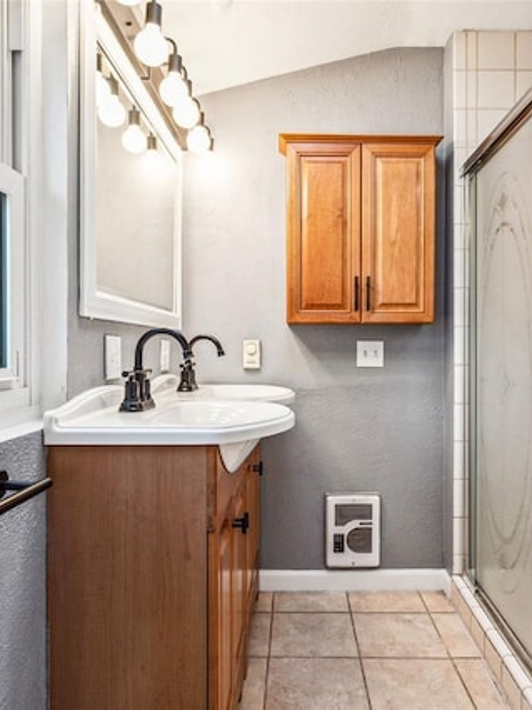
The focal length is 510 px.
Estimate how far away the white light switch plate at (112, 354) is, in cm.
146.2
